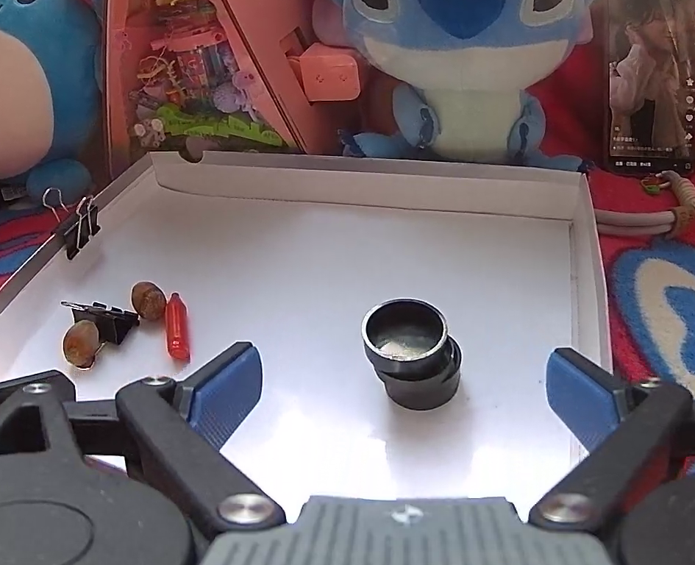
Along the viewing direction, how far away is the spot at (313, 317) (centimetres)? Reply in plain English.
The spot at (313, 317) has a depth from the camera of 27.8 cm.
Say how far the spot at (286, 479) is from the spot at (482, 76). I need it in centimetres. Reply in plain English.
The spot at (482, 76) lies at a distance from the spot at (286, 479) of about 23.6 cm.
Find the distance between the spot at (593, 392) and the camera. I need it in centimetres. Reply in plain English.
Looking through the camera, the spot at (593, 392) is about 10.3 cm away.
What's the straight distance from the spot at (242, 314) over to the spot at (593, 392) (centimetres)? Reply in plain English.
The Euclidean distance from the spot at (242, 314) to the spot at (593, 392) measures 20.9 cm.
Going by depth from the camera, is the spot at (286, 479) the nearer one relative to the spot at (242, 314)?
Yes
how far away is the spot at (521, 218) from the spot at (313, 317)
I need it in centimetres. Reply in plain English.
A string stretched from the spot at (313, 317) to the spot at (521, 218) would measure 13.9 cm.
